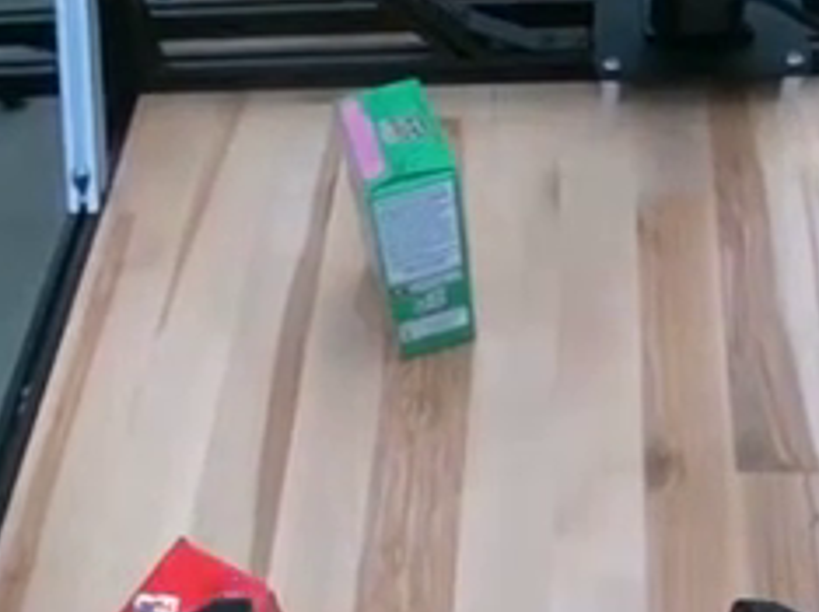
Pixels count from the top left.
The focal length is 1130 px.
Would shoving the red box located at [180, 578] rightward bring it closer to the middle of the picture?
=> Yes.
In a 1x2 grid whose cells are indexed by increasing x, which cell contains the red box located at [180, 578], column 0 or column 1?
=> Column 0.
